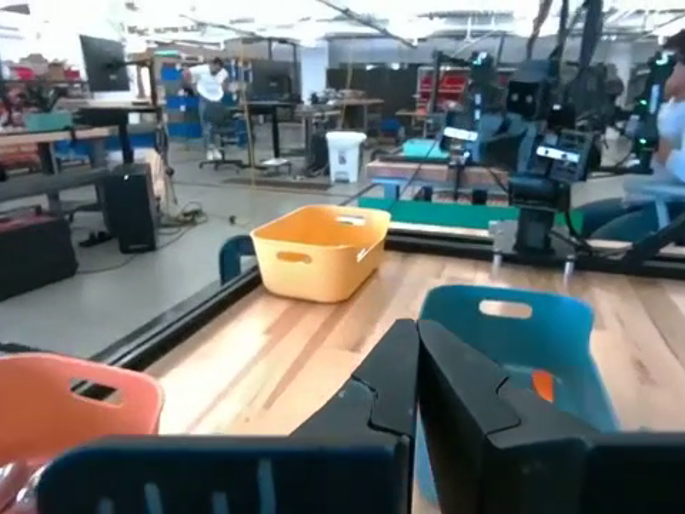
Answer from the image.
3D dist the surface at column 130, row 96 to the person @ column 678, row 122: 4.1 meters
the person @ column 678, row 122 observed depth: 1.5 meters
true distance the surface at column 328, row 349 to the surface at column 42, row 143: 3.8 meters
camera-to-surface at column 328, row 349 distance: 0.5 meters
